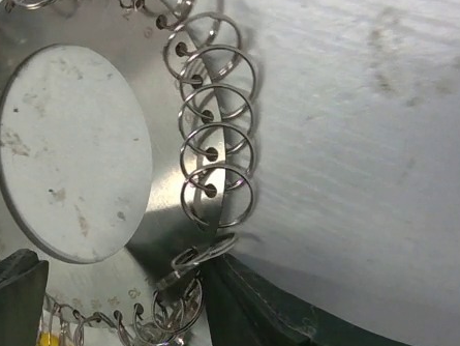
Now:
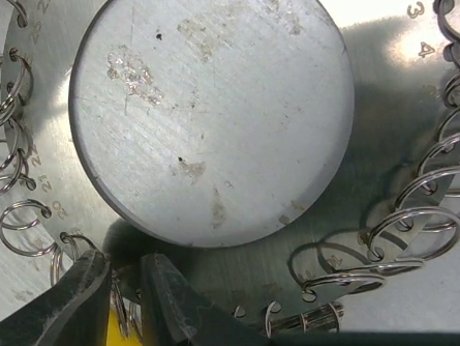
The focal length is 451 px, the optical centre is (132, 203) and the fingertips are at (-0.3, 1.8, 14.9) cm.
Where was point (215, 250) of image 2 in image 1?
[95, 260]
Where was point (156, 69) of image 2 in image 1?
[21, 132]
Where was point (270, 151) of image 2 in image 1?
[96, 165]
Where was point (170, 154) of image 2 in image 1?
[44, 189]
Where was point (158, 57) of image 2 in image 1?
[19, 124]
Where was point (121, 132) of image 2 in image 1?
[16, 182]
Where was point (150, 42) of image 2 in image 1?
[13, 116]
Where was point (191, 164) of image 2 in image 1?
[57, 191]
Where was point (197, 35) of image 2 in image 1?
[34, 101]
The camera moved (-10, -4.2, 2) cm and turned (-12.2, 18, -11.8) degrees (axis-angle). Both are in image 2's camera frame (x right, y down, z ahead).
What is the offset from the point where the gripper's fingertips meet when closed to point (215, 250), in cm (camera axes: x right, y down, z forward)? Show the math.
Same point in image 1: (95, 260)
Lens distortion: small
Corrected for the turn = (95, 260) rotated by (12.2, -18, 11.8) degrees = (-58, 139)
Disparity in x = -58 - 215 = -273 px
Pixels from centre = -58 - 132 = -190 px
Depth = (focal length * move right - pixels from centre * move ahead) / disparity = (451 * (-10) - (-190) * 2) / (-273) = (-4510 - (-380)) / (-273) = -4130 / (-273) = 15.1 cm
Right of the camera = (x - centre x) * depth / focal length = (215 - 132) * 15.1 / 451 = 2.8 cm
Down from the camera = (y - centre y) * depth / focal length = (250 - 203) * 15.1 / 451 = 1.6 cm
Offset = (right, down, depth) - fingertips = (2.8, 1.6, 15.1) - (-0.3, 1.8, 14.9) = (3.1, -0.2, 0.2) cm
Between the fingers? maybe
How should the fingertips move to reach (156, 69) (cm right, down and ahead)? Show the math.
Same point in image 1: (21, 132)
Lens distortion: small
Corrected for the turn = (21, 132) rotated by (12.2, -18, 11.8) degrees = (-129, -33)
Disparity in x = -129 - 156 = -285 px
Pixels from centre = -129 - 132 = -261 px
Depth = (focal length * move right - pixels from centre * move ahead) / disparity = (451 * (-10) - (-261) * 2) / (-285) = (-4510 - (-522)) / (-285) = -3988 / (-285) = 14.0 cm
Right of the camera = (x - centre x) * depth / focal length = (156 - 132) * 14.0 / 451 = 0.7 cm
Down from the camera = (y - centre y) * depth / focal length = (69 - 203) * 14.0 / 451 = -4.2 cm
Offset = (right, down, depth) - fingertips = (0.7, -4.2, 14.0) - (-0.3, 1.8, 14.9) = (1.0, -6.0, -0.9) cm
Between the fingers? no
